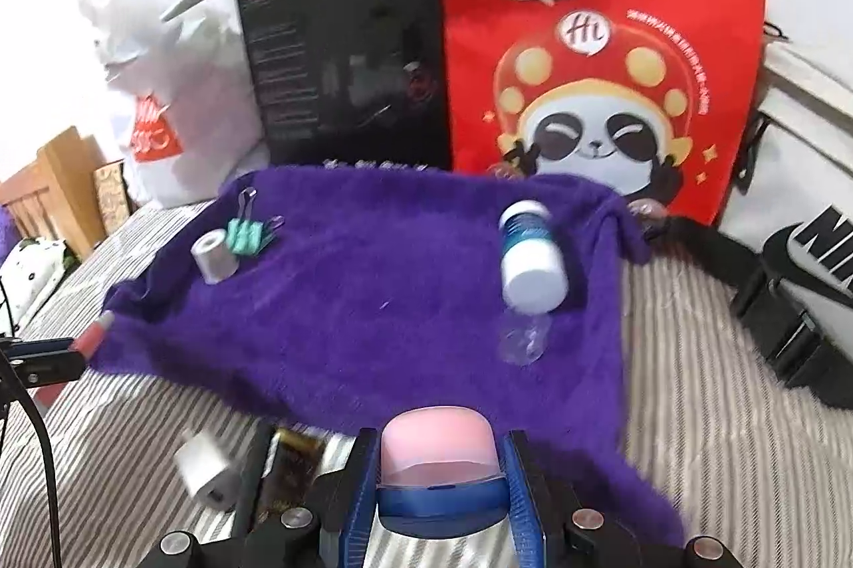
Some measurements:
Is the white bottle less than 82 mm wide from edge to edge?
Yes.

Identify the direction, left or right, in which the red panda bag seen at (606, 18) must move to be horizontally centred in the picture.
Left.

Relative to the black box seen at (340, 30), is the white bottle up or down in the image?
Down.

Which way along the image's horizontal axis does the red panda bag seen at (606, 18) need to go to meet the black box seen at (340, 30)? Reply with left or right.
Left.

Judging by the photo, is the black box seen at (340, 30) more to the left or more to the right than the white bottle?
Left.

